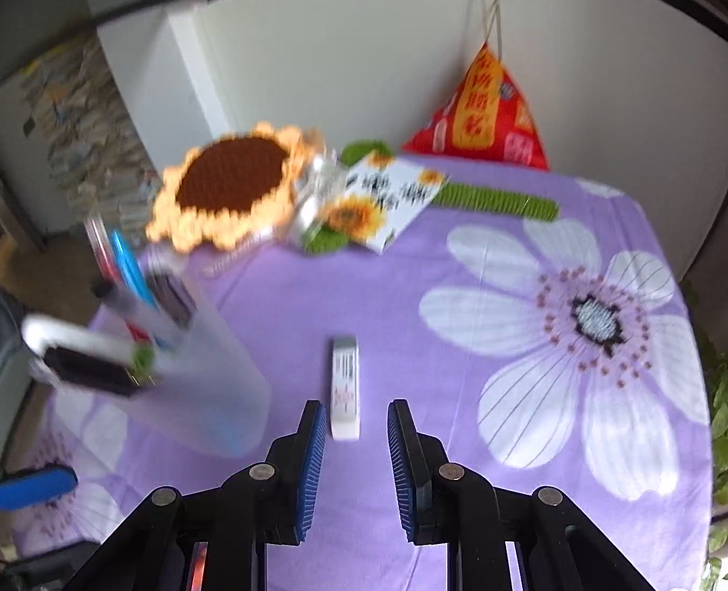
**Question:** distance camera the surface at 566,396
Report lengths in centimetres. Leave out the unit.
**Answer:** 17.0

**Question:** Tell me how far into the scene the surface at 383,397 sits, measured from the camera. Report lengths in centimetres. Leave out the unit.
**Answer:** 19.0

**Question:** Is the surface at 328,325 at less than 10 centimeters from the camera? Write 1 for yes and 0 for no.
**Answer:** 0

**Question:** quick check: the surface at 485,102 or the surface at 231,383 closer to cam?
**Answer:** surface at 231,383

**Question:** Report the point-to-point distance between the surface at 469,322 and the surface at 383,397. Report lengths in centimetres. Leave out the unit.
**Answer:** 7.8

